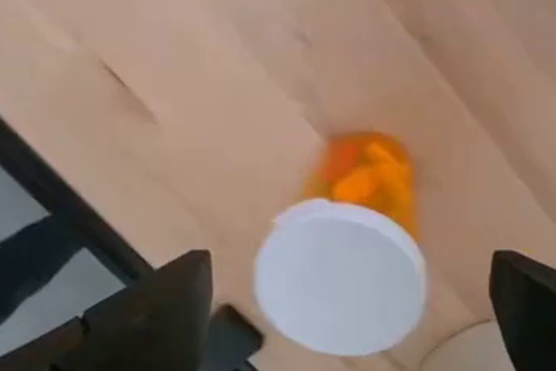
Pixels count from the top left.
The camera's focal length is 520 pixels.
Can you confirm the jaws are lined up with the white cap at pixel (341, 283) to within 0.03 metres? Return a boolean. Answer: True
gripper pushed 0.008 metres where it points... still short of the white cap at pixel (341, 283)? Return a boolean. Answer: True
